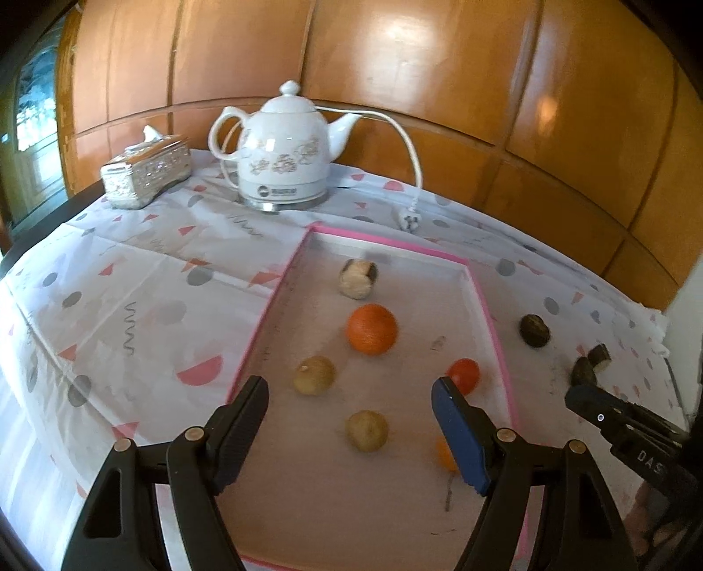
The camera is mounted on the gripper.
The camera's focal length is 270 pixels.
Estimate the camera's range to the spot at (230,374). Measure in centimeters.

18.0 cm

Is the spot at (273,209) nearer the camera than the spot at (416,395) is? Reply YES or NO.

NO

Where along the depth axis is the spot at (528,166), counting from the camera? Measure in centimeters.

37.1 cm

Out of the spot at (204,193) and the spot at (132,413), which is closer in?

the spot at (132,413)

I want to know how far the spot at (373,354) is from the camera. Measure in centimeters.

19.7 cm

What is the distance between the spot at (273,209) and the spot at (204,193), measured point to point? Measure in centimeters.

14.2 cm

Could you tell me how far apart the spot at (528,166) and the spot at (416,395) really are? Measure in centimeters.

47.0 cm

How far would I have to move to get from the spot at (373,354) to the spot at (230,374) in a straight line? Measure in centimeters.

10.8 cm

